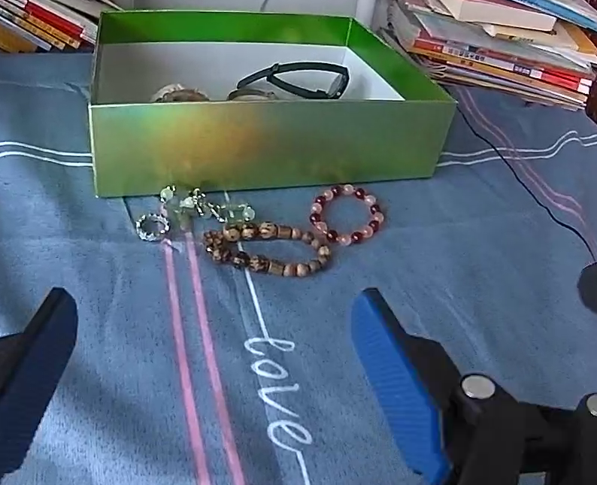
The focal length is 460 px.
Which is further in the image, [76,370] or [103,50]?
[103,50]

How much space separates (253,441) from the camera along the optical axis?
0.200m

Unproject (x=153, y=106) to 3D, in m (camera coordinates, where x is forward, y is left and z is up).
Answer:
(0.259, 0.086, 0.081)

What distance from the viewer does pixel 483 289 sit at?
0.302m

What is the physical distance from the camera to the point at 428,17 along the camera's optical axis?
1.619ft

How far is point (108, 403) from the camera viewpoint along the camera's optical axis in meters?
0.196

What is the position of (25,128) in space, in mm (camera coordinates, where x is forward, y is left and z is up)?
(333, 229, 92)

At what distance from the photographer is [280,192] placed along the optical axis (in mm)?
337

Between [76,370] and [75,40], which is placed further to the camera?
[75,40]

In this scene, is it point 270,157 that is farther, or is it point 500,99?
point 500,99

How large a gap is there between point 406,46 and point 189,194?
1.309 feet

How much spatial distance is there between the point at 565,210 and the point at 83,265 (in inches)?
16.18

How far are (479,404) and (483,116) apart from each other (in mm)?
493

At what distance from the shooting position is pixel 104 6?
445mm

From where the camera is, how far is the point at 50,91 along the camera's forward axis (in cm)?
38.5

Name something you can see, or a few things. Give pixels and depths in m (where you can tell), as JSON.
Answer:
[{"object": "brown wooden bead bracelet", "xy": [265, 247]}, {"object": "black band", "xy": [298, 80]}, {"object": "green box", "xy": [265, 145], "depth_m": 0.307}, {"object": "clear crystal bracelet", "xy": [194, 211]}]

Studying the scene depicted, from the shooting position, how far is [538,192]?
0.408 metres

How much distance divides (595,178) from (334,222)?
1.131ft
